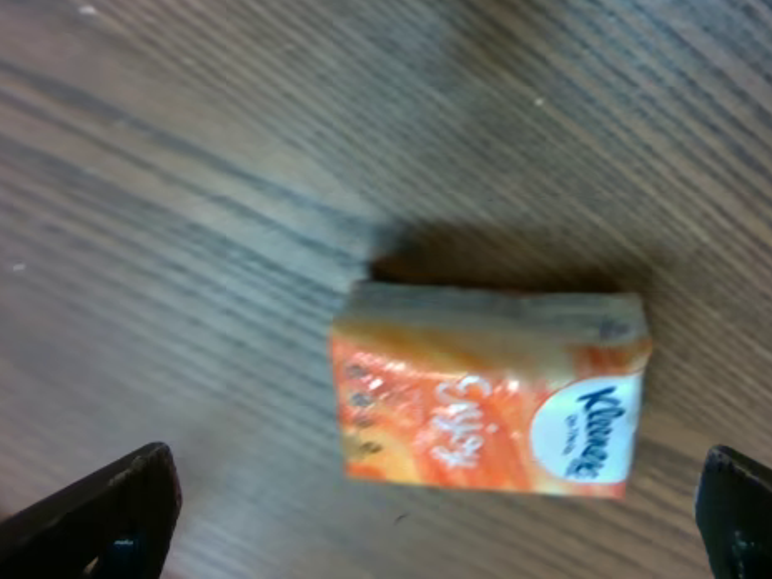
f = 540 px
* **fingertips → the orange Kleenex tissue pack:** 30 mm
